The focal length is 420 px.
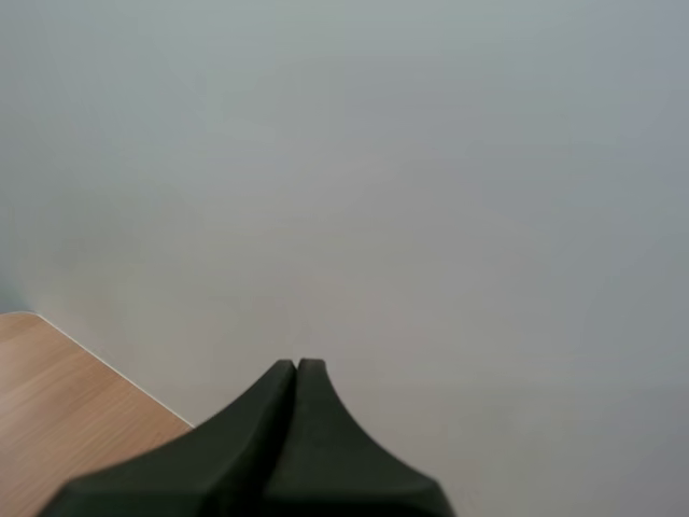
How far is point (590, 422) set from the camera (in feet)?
0.74

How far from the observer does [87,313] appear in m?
0.52

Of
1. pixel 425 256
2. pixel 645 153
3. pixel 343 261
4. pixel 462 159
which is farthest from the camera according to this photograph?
pixel 343 261

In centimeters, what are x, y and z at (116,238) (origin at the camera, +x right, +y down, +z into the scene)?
(-21.6, -2.3, 38.9)

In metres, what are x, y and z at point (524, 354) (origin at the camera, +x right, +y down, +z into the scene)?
(0.097, 0.050, 0.226)

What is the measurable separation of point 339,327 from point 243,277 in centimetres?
8.6

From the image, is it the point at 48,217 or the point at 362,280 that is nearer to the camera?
the point at 362,280

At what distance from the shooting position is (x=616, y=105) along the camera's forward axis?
0.16 meters

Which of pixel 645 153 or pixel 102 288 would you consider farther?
pixel 102 288

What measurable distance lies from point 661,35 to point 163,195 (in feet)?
1.01

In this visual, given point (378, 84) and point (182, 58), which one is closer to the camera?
point (378, 84)

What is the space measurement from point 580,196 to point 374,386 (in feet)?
0.62

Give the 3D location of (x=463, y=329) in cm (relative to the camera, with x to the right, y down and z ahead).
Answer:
(6.6, 3.8, 23.8)

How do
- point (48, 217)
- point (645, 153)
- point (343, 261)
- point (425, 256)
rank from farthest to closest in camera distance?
point (48, 217) → point (343, 261) → point (425, 256) → point (645, 153)

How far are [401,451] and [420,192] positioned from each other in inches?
8.40

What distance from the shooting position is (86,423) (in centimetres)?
49.0

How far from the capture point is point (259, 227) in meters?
0.28

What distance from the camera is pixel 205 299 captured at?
36.1cm

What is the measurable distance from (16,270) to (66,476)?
30.1cm

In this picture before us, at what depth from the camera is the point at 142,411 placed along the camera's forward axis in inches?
20.21

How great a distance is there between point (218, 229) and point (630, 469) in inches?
11.66

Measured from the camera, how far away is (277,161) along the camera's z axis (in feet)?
0.81

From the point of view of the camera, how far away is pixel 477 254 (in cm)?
21.3
